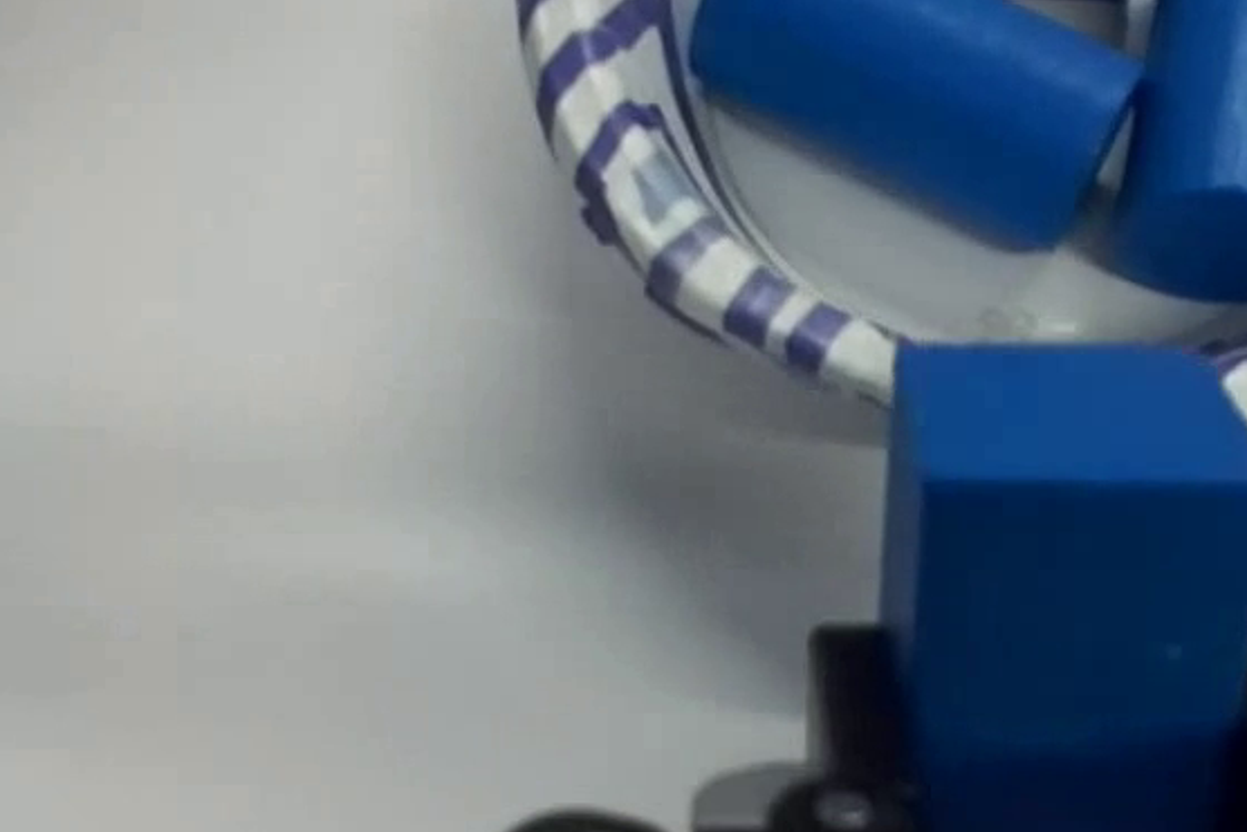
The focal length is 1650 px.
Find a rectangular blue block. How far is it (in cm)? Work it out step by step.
Position in the image: (1079, 465)
Opposite edges: (898, 664), (1242, 687)
Span in the image = sqrt((1242 - 898)^2 + (687 - 664)^2) = 345 px
Actual span ≈ 3.0 cm
Depth = focal length * actual span / span in the image = 1650 * 3.0 / 345 = 14.3 cm
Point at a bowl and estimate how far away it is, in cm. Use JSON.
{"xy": [860, 263], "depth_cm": 25.4}
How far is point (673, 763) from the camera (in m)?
0.229
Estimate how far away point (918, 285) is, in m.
0.253
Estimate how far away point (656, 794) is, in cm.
22.7
